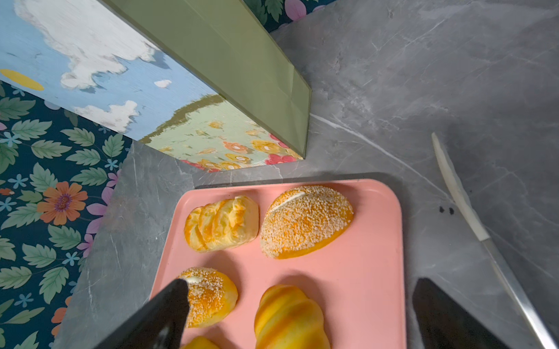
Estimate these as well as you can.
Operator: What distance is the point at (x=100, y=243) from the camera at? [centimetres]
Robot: 62.3
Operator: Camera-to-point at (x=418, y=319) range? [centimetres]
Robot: 9.3
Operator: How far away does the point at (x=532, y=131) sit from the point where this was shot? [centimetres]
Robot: 17.5
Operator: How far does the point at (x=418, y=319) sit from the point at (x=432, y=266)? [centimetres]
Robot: 12.8
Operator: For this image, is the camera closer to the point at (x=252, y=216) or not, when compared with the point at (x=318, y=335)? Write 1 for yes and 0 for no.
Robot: 0
